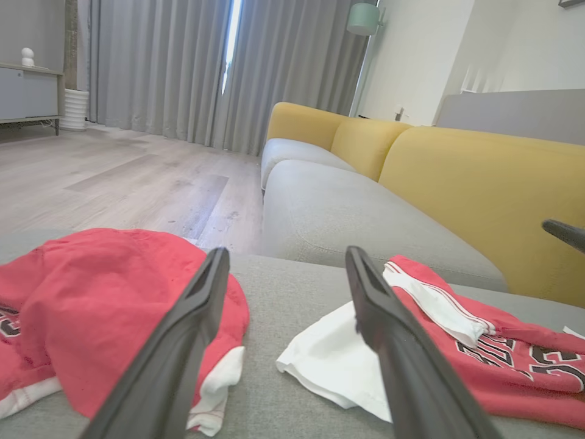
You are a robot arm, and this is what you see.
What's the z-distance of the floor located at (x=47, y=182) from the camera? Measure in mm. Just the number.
1436
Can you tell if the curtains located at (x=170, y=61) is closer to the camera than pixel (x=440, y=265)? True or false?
false
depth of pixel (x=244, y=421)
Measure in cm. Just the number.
18.9
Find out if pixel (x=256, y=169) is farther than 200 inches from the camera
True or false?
false
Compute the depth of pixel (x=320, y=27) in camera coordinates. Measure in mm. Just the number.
3257
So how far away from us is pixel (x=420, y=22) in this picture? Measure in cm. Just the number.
222.3
